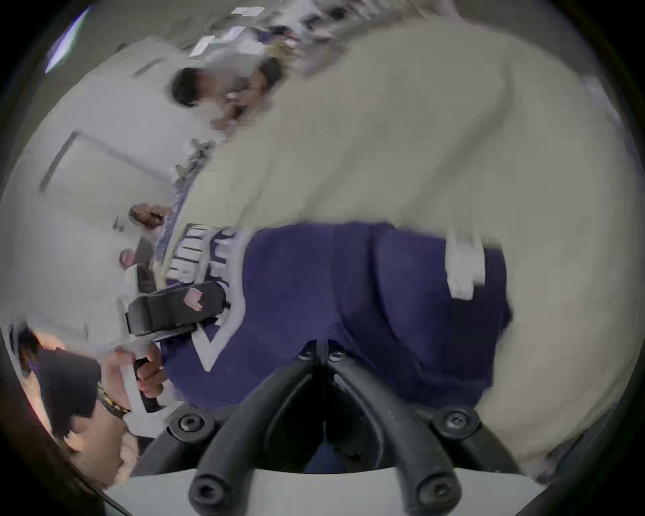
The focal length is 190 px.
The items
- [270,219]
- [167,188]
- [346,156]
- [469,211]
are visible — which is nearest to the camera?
[469,211]

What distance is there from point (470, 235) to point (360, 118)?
0.213m

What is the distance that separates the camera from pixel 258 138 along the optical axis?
1.390 ft

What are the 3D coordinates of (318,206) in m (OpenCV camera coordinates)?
(-0.004, -0.058, 0.207)

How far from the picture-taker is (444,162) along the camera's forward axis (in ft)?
0.449

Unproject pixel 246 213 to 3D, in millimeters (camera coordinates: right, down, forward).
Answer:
(-129, -76, 300)

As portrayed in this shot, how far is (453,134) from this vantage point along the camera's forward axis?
13.6 centimetres

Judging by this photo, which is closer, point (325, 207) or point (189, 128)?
point (325, 207)

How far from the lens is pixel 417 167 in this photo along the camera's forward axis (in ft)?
0.497

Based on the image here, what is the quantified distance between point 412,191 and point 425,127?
0.090 metres

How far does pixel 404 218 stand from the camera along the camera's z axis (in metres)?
0.148

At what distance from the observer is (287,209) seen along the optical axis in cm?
23.8

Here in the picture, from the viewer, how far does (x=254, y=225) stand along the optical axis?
27.1cm

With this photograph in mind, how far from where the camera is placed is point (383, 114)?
195 mm

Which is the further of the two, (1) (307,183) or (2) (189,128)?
(2) (189,128)

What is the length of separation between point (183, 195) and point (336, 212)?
104.0 cm

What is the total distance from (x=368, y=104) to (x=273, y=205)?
20.9 centimetres

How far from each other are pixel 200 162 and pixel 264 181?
0.960m

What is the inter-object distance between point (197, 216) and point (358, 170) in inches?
20.51

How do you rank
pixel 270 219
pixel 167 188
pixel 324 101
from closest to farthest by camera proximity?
pixel 270 219 < pixel 324 101 < pixel 167 188

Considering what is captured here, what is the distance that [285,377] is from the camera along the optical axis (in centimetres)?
7.0

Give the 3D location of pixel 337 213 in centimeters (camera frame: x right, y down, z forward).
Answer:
(1.5, -4.6, 18.9)

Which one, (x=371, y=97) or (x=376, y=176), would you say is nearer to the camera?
(x=376, y=176)
